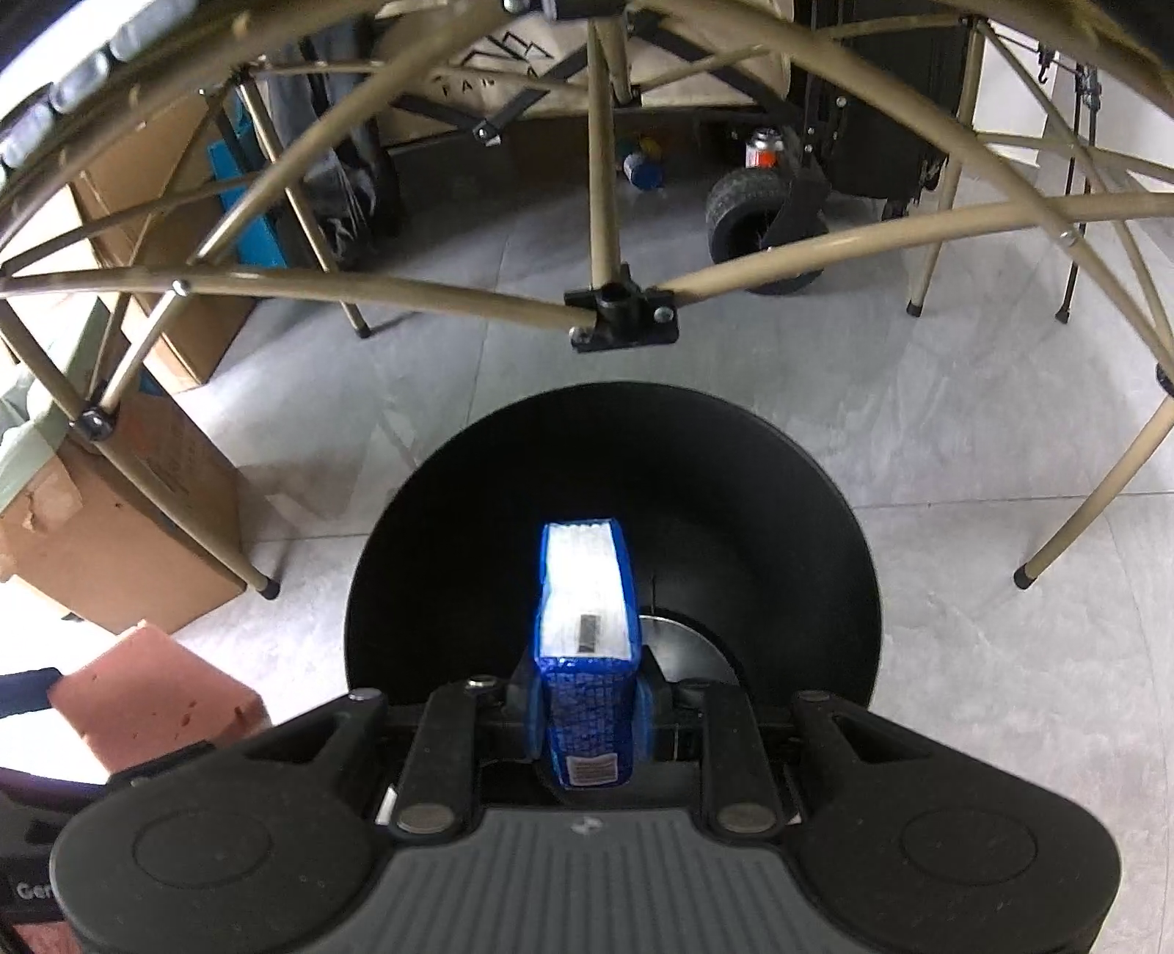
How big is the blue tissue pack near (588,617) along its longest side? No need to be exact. 74 millimeters
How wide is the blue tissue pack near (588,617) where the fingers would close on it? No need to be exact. 23 millimeters
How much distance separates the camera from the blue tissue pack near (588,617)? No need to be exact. 125 millimeters
